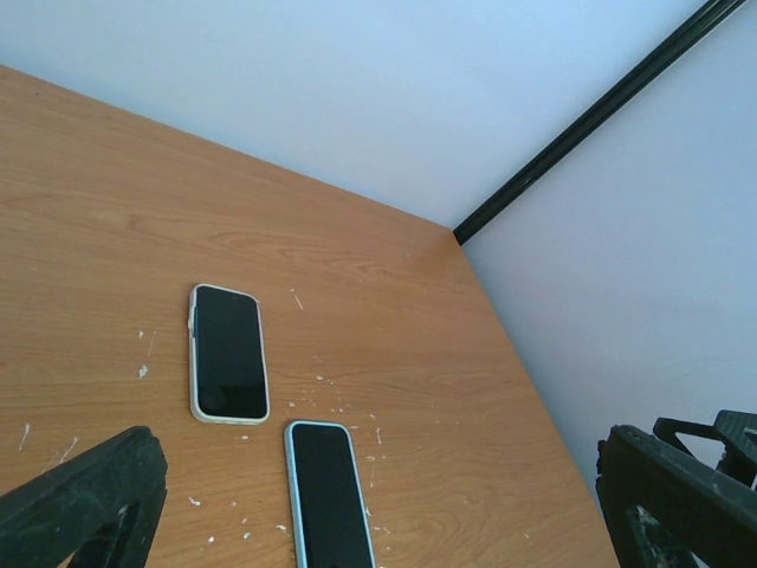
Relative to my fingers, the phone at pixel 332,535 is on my left.
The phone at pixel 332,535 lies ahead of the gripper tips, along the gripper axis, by 0.210 m.
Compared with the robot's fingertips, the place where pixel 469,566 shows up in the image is lower.
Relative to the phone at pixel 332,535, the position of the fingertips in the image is higher.
